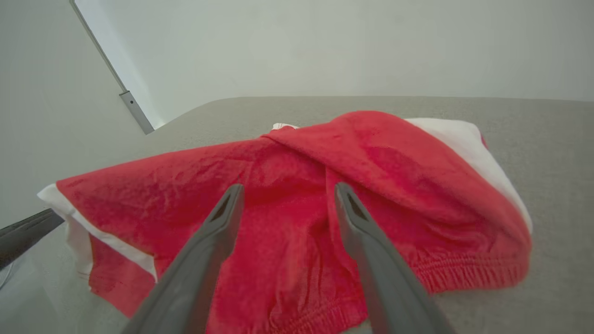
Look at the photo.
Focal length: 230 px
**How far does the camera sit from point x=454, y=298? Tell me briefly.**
Relative to the camera, point x=454, y=298 sits at a depth of 12.9 centimetres.

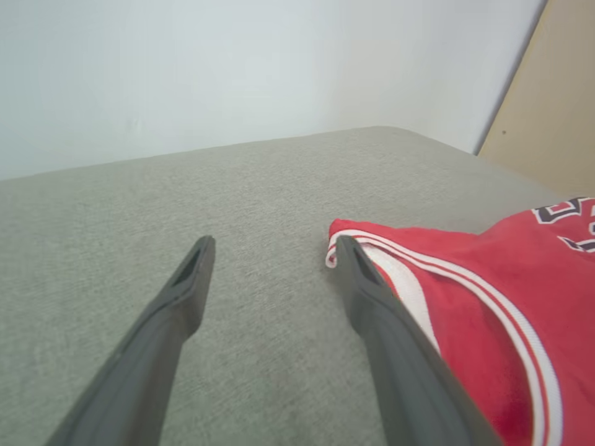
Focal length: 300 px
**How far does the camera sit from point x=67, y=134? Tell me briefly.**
Relative to the camera, point x=67, y=134 sits at a depth of 39.9 centimetres.

